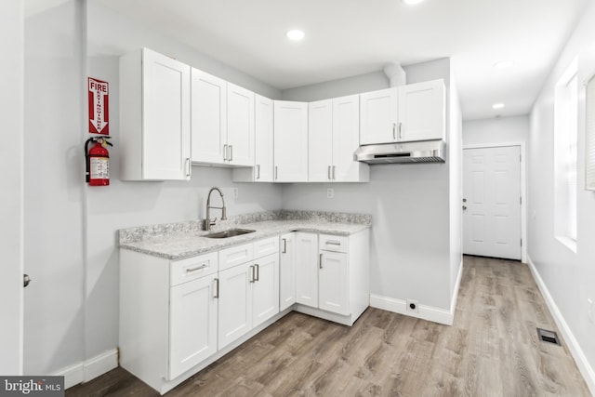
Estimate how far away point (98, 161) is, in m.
2.059
